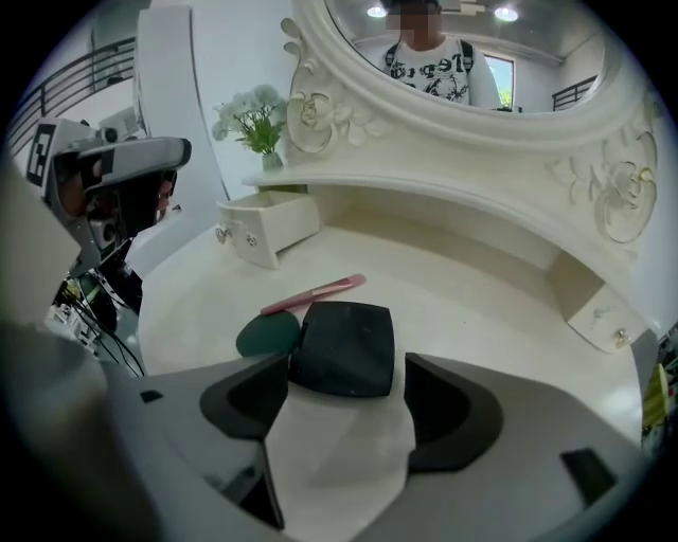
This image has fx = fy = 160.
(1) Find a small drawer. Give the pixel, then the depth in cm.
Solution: (269,224), 16.8 cm
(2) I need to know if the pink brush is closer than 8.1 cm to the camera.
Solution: no
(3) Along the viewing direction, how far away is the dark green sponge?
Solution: The camera sees the dark green sponge at a depth of 12.4 cm.
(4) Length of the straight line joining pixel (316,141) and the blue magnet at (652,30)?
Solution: I can't tell, because I don't see any blue magnet.
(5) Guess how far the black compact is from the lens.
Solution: Along the camera's viewing axis, the black compact is 10.1 cm out.
